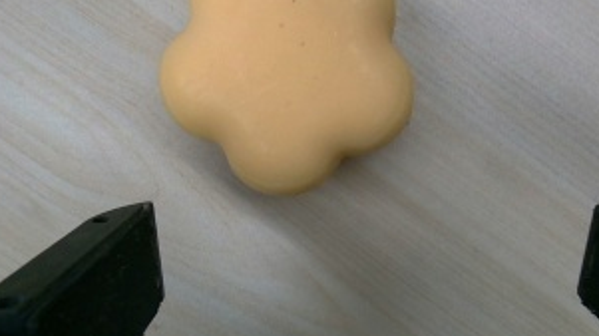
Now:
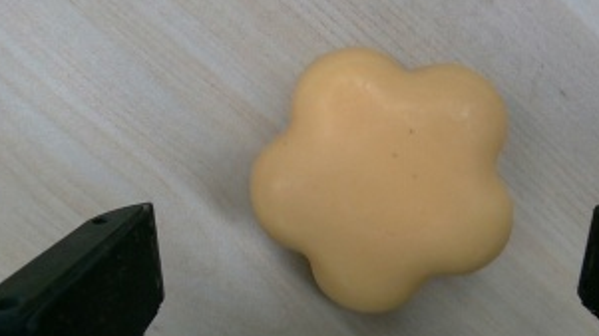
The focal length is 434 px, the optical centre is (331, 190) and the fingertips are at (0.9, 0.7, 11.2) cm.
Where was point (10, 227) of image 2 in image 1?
out of view
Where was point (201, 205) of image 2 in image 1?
[137, 131]
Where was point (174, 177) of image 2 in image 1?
[109, 107]
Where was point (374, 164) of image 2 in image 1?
[263, 36]
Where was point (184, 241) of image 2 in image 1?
[125, 169]
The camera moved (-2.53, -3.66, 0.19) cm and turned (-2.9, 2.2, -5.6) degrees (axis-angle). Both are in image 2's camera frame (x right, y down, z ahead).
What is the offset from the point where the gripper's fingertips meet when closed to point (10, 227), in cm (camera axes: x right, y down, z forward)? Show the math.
In image 1: out of view, so can't triangulate
Estimated depth ≈ 13.5 cm
Right of the camera = (x - centre x) × depth / focal length = (10 - 331) × 13.5 / 434 = -10.0 cm
Down from the camera = (y - centre y) × depth / focal length = (227 - 190) × 13.5 / 434 = 1.2 cm
From the fingertips = (right, down, depth) - fingertips = (-10.0, 1.2, 13.5) - (0.9, 0.7, 11.2) = (-10.9, 0.5, 2.3) cm
If I closed now, would that point be between the fingertips? no
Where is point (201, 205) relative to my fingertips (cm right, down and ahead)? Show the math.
In image 1: (137, 131)
Lens distortion: small
With the camera's turn undone = (137, 131) rotated by (2.9, -2.2, 5.6) degrees = (123, 87)
Shift in y = 87 - 205 = -118 px
Pixels from centre = 87 - 190 = -103 px
Depth = (focal length × move down - pixels from centre × move ahead) / shift = (434 × (-3.66) - (-103) × 0.19) / (-118) = (-1588.44 - (-19.57)) / (-118) = -1568.87 / (-118) = 13.3 cm
Right of the camera = (x - centre x) × depth / focal length = (201 - 331) × 13.3 / 434 = -4.0 cm
Down from the camera = (y - centre y) × depth / focal length = (205 - 190) × 13.3 / 434 = 0.5 cm
From the fingertips = (right, down, depth) - fingertips = (-4.0, 0.5, 13.3) - (0.9, 0.7, 11.2) = (-4.9, -0.2, 2.1) cm
If I closed now, would that point be between the fingertips? no
